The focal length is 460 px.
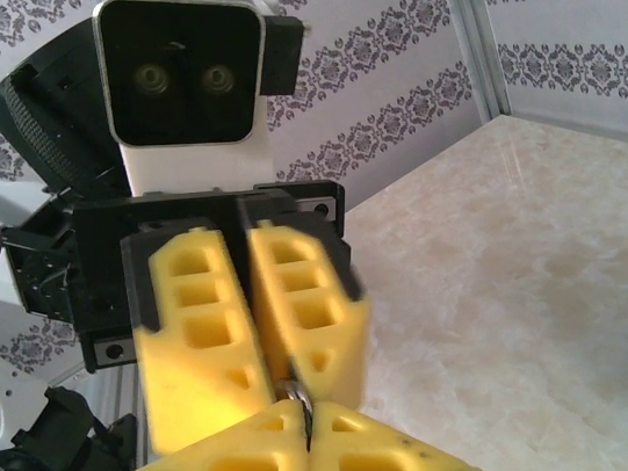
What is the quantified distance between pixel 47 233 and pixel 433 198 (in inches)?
21.42

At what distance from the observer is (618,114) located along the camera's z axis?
2.019ft

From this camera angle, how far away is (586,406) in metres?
0.349

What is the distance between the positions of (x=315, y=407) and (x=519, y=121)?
0.771m

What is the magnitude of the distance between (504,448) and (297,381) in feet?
1.066

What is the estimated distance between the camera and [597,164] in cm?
57.2

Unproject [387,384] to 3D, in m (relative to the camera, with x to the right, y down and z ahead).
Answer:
(0.073, 0.149, 0.451)

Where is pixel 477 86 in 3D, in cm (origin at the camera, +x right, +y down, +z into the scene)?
(28.6, -26.1, 81.0)

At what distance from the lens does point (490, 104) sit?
0.822m

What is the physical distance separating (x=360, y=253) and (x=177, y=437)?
56.1 cm

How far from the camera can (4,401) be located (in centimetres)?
40.1

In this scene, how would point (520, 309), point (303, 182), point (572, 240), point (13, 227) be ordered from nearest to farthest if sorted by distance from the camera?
point (303, 182)
point (13, 227)
point (520, 309)
point (572, 240)

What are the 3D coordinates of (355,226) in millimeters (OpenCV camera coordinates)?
(65, -13, 720)

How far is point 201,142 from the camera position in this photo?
142 mm

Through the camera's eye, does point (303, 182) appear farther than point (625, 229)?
No

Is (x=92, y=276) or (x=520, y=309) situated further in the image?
(x=520, y=309)

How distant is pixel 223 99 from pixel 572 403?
36.4cm

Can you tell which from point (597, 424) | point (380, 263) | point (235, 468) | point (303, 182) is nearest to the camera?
point (235, 468)

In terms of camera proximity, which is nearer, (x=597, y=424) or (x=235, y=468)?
(x=235, y=468)

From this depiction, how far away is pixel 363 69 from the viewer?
0.745 m

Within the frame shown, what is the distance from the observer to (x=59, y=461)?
0.426 m

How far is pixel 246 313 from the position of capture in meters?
0.110

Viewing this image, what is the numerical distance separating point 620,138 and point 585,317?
0.342 meters
